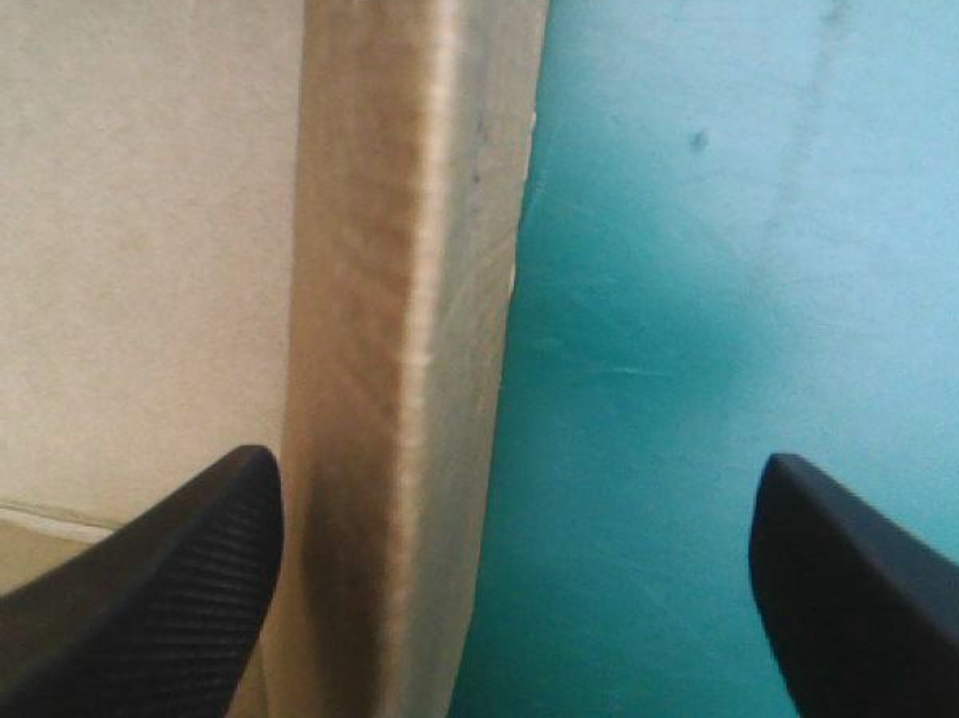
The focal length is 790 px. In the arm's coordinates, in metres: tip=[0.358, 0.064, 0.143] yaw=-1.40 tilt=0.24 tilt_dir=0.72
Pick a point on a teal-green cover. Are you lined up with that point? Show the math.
Teal-green cover: at (771, 246)
Where the gripper would land: (548, 392)
Error right in the picture ≈ 0.048 m
Error up in the picture ≈ 0.036 m
Picture right, in the arm's axes = (cos(yaw), sin(yaw)) = (cos(-1.40), sin(-1.40)) = (0.170, -0.985)
Picture up, in the arm's axes = (-sin(yaw), cos(yaw)) = (0.985, 0.170)
Move = error right × picture right + error up × picture up = 0.048 × (0.170, -0.985) + 0.036 × (0.985, 0.170) = (0.044, -0.041) m
Goal = tip + move = (0.358, 0.064) + (0.044, -0.041) = (0.402, 0.023) m
Length of the move = √(0.044² + (-0.041)²) = 0.060 m
Lined up (within 0.02 m)? 0.060 ≥ 0.02, so no
